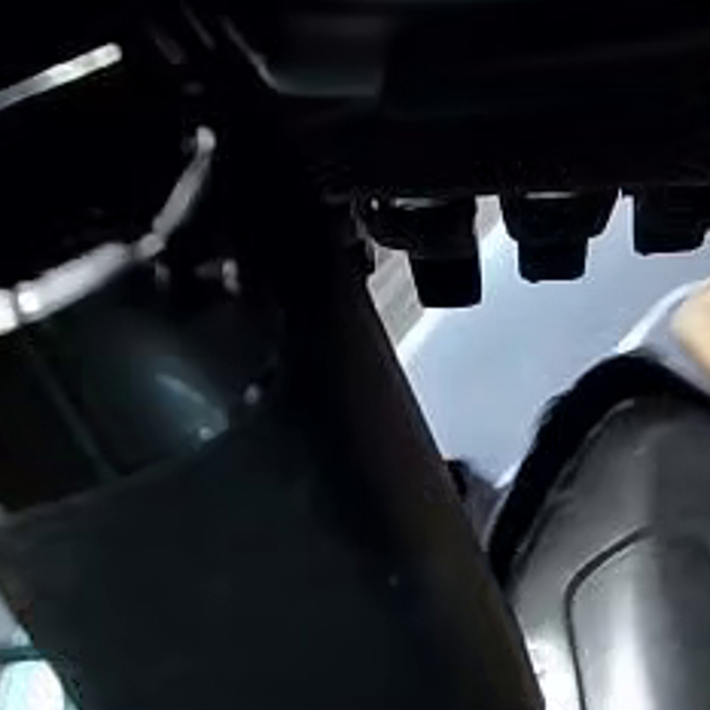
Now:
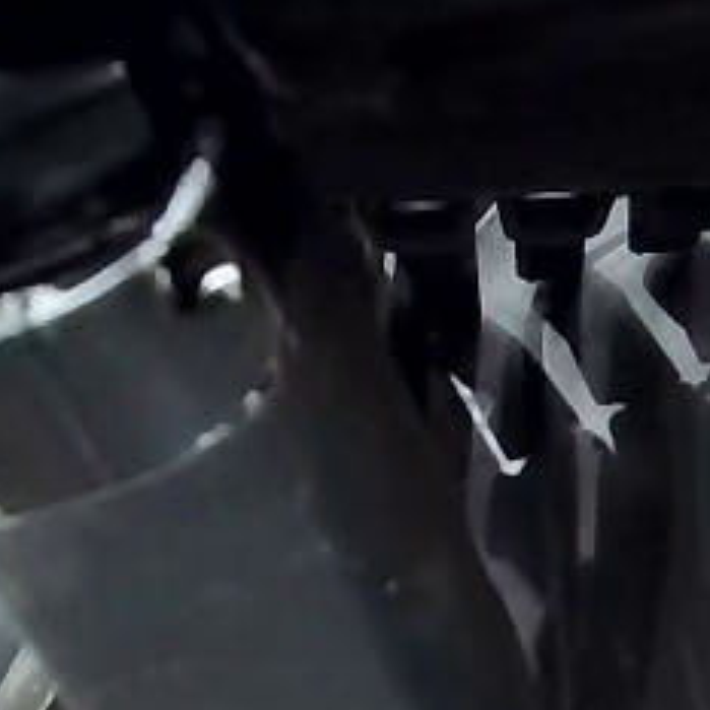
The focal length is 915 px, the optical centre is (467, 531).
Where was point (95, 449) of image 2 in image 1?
on the gripper
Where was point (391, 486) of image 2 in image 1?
on the gripper
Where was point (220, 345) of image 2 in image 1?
on the gripper
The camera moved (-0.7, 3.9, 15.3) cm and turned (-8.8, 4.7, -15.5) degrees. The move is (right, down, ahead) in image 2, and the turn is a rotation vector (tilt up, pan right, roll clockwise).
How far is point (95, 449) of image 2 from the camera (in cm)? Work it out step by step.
Match in image 1: it moves with the camera, so can't triangulate
Depth by eye ≈ 5.7 cm
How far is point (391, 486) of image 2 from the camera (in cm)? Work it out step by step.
Match in image 1: it moves with the camera, so can't triangulate
Depth by eye ≈ 6.8 cm
